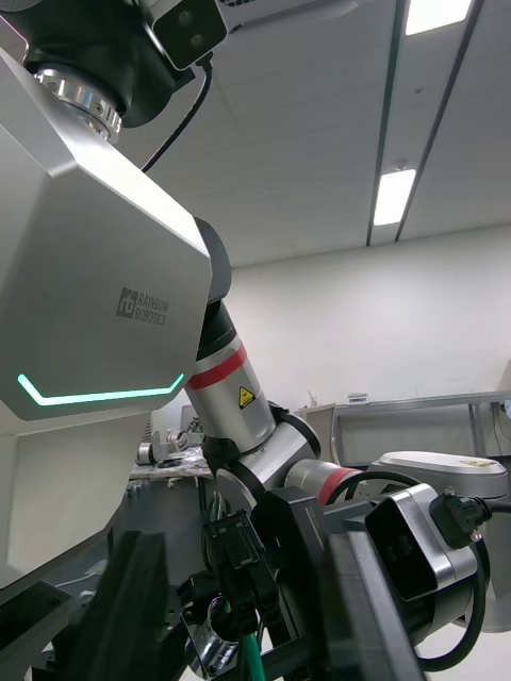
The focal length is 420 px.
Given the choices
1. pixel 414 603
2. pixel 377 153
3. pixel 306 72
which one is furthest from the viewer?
pixel 377 153

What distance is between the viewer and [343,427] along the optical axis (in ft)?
16.195

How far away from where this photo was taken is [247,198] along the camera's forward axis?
3888 mm

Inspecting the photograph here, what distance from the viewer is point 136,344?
25.7 centimetres

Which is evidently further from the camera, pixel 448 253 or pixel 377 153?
pixel 448 253

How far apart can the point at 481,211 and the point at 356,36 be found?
296.9 centimetres

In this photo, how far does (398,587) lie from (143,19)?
1.174 feet

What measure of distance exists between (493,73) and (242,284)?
3676 mm

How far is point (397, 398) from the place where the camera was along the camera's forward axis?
4.804m

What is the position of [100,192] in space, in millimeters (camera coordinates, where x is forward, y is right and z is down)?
(197, -70, -71)

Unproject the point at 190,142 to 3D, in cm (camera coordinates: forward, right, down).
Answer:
(301.5, -43.1, -144.7)

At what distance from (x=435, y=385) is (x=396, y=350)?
0.580 m

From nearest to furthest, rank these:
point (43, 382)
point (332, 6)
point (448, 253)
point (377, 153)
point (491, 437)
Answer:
point (43, 382) < point (332, 6) < point (377, 153) < point (491, 437) < point (448, 253)

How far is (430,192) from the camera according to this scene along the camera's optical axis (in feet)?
12.974

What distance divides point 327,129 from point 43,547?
3228mm

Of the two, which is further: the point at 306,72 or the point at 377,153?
the point at 377,153

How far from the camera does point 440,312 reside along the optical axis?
4.816 metres

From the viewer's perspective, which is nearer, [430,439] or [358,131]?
[358,131]

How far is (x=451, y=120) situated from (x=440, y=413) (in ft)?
9.748

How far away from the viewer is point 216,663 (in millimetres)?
193

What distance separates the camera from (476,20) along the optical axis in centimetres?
214.2

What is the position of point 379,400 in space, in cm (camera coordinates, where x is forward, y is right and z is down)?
(486.0, 151.0, 68.7)

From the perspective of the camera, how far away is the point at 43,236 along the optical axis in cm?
17.1
